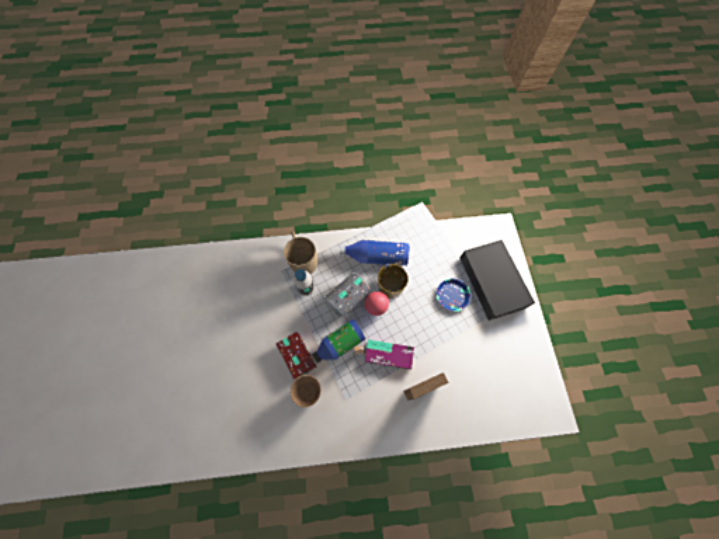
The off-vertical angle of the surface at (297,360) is 90°.
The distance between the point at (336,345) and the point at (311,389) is 0.133 metres.
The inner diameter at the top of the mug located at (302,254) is 0.082 metres.
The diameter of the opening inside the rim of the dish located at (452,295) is 0.092 metres.
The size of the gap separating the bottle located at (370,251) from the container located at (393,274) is 0.013 metres.
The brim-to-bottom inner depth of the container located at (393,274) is 0.062 metres.
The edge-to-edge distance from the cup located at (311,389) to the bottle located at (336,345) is 0.036 metres.
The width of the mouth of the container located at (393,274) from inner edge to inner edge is 0.079 metres.
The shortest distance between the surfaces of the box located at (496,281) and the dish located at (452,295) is 0.019 metres.
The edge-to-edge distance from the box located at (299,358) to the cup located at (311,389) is 0.012 metres.
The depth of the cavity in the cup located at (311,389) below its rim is 0.053 metres.
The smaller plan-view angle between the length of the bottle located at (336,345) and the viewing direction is 56°.
